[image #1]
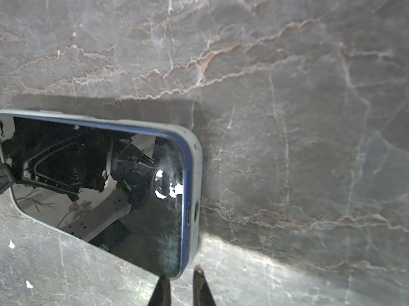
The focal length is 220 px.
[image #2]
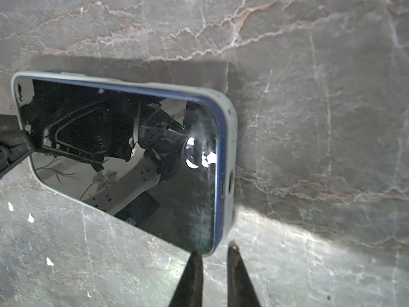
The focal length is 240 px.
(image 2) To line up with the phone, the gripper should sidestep left.
